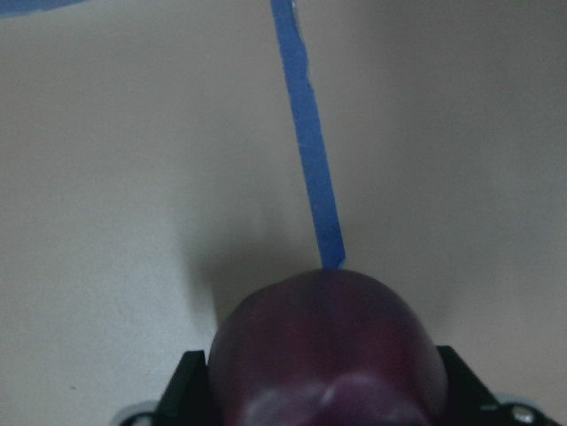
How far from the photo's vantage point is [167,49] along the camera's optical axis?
15.3cm

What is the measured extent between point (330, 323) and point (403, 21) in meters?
0.114

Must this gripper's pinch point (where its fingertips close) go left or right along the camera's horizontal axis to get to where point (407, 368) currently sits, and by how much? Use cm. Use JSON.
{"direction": "right", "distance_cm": 2.8}

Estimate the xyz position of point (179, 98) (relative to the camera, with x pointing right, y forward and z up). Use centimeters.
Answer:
(-4.0, 15.5, 4.3)

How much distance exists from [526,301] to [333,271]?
0.270 feet

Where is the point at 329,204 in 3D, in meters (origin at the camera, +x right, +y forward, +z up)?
(0.017, 0.161, 0.003)

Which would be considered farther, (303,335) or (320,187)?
(320,187)

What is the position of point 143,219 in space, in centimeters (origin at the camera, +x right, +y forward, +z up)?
(-5.5, 16.0, -0.3)

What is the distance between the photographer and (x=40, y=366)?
0.166 meters

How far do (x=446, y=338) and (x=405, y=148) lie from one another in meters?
0.079

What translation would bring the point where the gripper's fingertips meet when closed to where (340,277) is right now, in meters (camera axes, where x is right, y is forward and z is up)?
(0.010, 0.003, 0.032)

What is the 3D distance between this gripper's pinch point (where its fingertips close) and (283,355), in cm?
3.0

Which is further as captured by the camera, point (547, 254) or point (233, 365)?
point (547, 254)

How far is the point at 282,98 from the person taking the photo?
0.156 m

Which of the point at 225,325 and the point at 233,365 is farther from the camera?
the point at 225,325

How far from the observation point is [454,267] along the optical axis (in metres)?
0.165

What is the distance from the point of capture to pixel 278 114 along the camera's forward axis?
0.515 ft

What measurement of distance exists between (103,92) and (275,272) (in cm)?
9.5

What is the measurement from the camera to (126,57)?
153 millimetres

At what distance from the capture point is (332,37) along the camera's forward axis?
0.154 meters

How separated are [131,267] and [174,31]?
91 millimetres

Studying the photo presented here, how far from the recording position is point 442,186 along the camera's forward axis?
0.161 metres

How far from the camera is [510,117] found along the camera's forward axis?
0.159m

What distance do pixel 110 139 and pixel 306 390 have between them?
0.373ft
